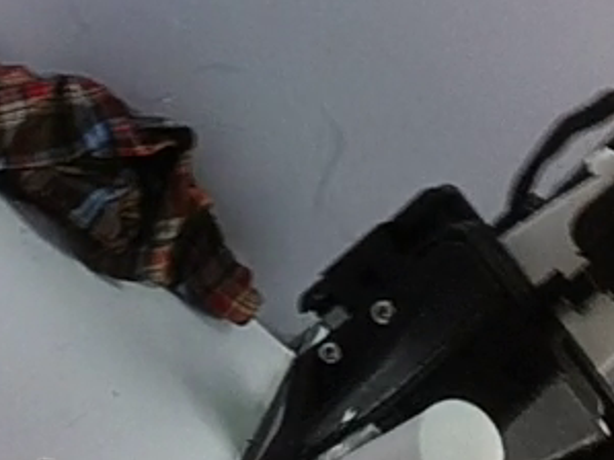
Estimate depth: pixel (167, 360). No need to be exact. 66 centimeters
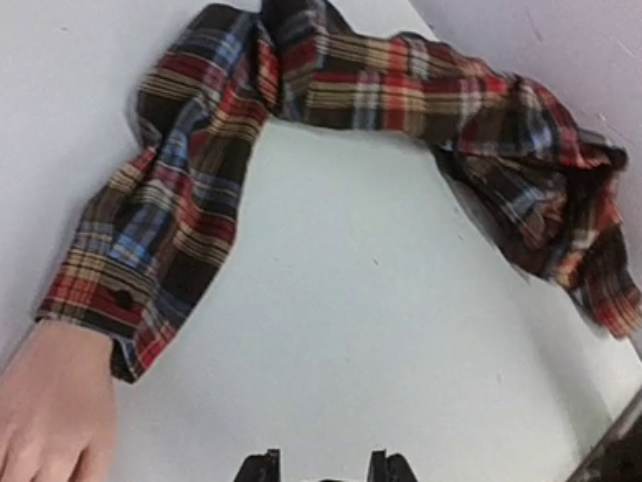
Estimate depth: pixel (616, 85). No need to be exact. 57 centimeters
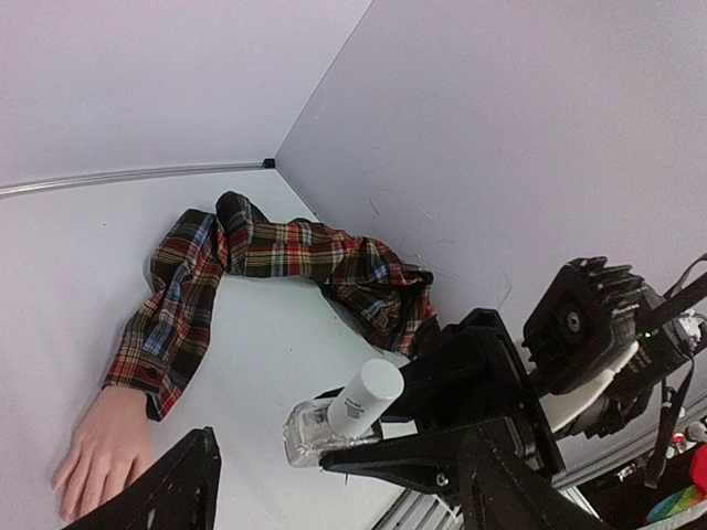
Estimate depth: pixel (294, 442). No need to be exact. 14 centimeters
